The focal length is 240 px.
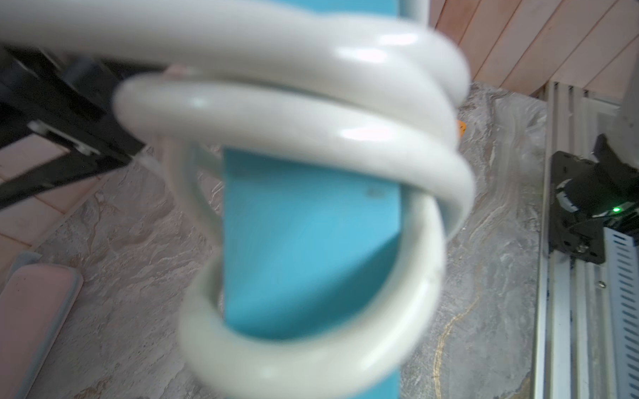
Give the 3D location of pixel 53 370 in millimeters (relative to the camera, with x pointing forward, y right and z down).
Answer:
(278, -336, 201)

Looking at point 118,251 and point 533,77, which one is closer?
point 118,251

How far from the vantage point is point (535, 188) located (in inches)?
17.13

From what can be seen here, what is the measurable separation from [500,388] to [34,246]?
68.4 centimetres

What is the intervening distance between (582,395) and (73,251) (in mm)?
717

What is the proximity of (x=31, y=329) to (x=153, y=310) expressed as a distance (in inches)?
4.93

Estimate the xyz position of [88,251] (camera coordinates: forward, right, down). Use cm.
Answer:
(35.4, -36.2, 7.6)

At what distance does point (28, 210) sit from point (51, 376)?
8.89 inches

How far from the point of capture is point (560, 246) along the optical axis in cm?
37.2

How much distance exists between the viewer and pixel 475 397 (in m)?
0.286

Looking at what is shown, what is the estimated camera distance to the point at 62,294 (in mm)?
298

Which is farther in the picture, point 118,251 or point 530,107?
point 530,107

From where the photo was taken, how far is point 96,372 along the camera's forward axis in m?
0.281

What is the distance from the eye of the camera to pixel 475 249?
0.377 meters

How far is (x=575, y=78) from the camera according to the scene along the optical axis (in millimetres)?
557

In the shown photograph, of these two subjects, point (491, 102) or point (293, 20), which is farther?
point (491, 102)

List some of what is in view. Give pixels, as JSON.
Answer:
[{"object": "power strip", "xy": [307, 229]}, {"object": "white cord", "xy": [326, 136]}]

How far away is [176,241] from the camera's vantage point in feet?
1.203
